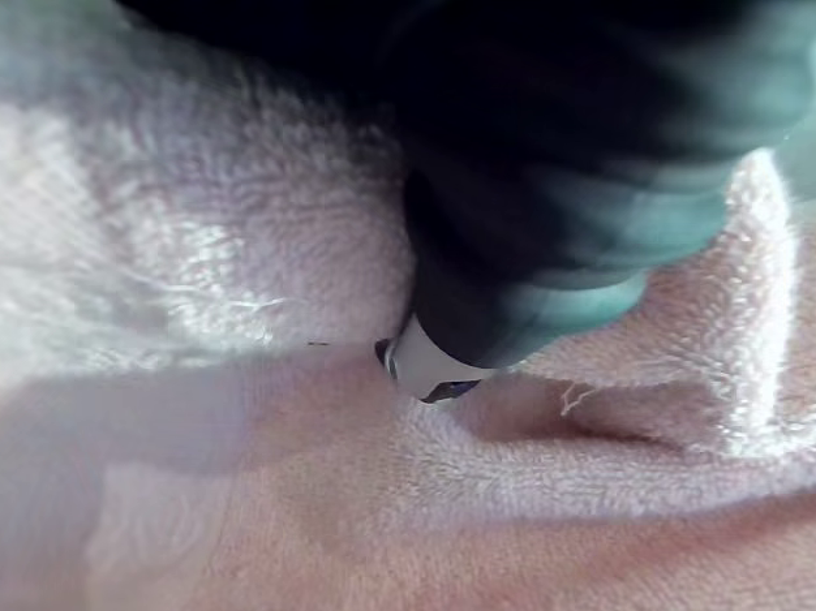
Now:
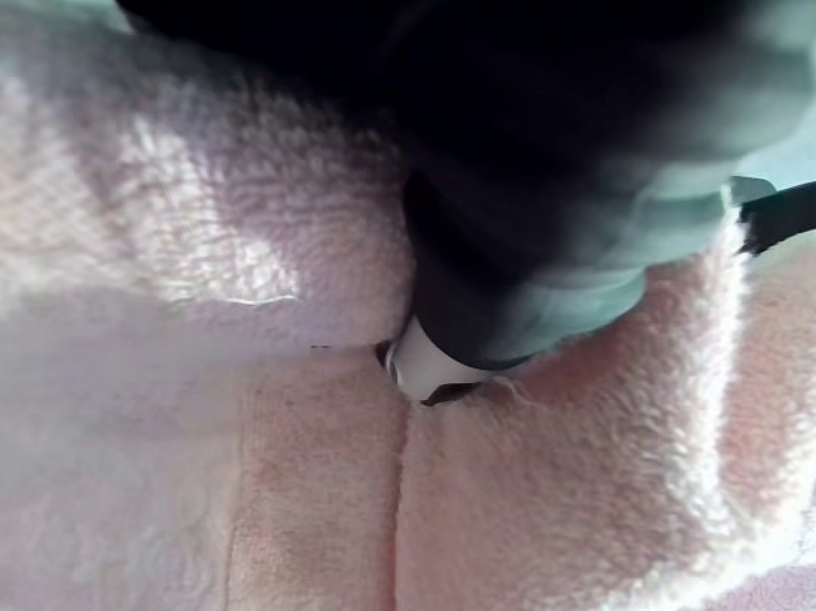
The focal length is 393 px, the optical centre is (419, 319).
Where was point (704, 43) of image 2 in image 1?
on the gripper
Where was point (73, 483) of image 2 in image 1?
out of view
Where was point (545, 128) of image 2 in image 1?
on the gripper
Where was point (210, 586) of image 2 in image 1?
out of view
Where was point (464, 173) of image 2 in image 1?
on the gripper
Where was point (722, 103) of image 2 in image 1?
on the gripper
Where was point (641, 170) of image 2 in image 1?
on the gripper
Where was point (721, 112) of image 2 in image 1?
on the gripper
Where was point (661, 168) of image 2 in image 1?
on the gripper
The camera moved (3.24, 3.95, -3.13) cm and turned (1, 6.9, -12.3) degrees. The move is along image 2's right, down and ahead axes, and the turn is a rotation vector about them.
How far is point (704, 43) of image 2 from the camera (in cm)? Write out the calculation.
Match in image 1: it moves with the camera, so can't triangulate
Estimated depth: about 4.1 cm
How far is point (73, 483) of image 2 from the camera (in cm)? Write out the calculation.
Match in image 1: out of view, so can't triangulate
Estimated depth: about 12.2 cm
